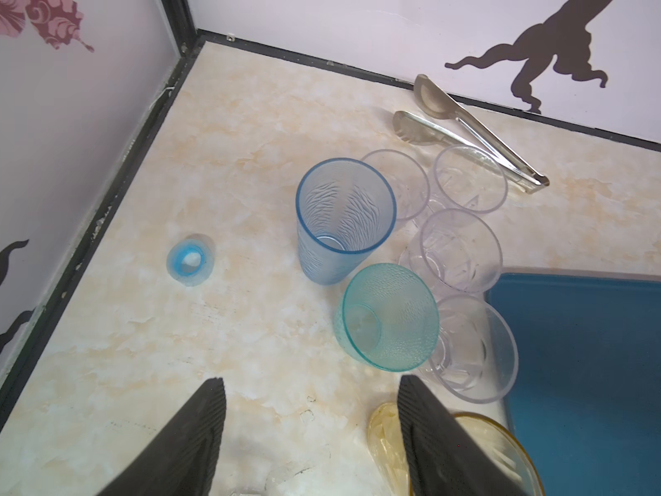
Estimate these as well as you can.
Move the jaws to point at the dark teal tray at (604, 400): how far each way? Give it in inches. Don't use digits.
right thirteen inches and down eight inches
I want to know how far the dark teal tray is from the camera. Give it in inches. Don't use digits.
twelve inches
